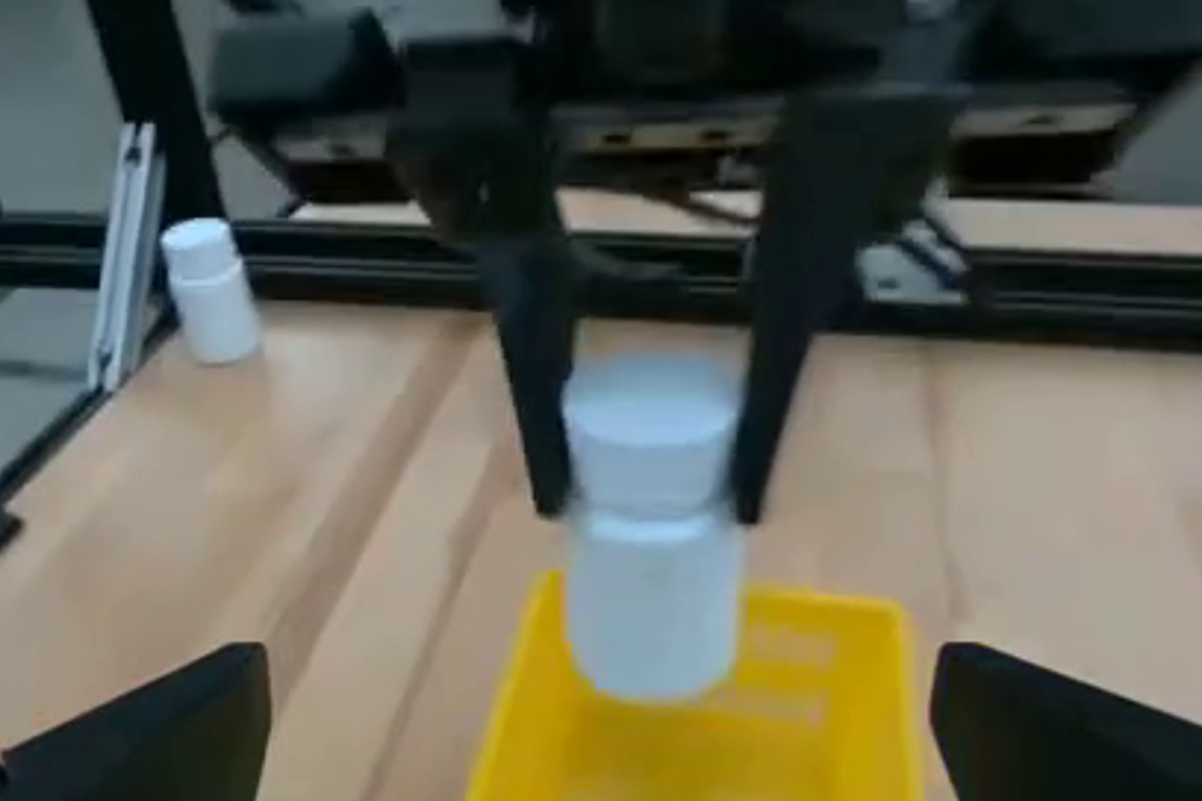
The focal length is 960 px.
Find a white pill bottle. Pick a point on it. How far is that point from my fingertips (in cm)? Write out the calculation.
Where the fingertips would meet: pixel (596, 680), depth ≈ 10.9 cm
White pill bottle: pixel (652, 558), depth ≈ 18.2 cm
Forward = object depth - fingertip depth = 18.2 - 10.9 = 7.3 cm
Right of the fingertips ≈ 1.8 cm
Down from the fingertips ≈ -1.1 cm
Total distance = √(forward² + right² + down²) = √(7.3² + 1.8² + (-1.1)²) = 7.6 cm
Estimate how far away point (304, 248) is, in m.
0.603
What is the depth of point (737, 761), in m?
0.312
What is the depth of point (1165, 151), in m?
2.490
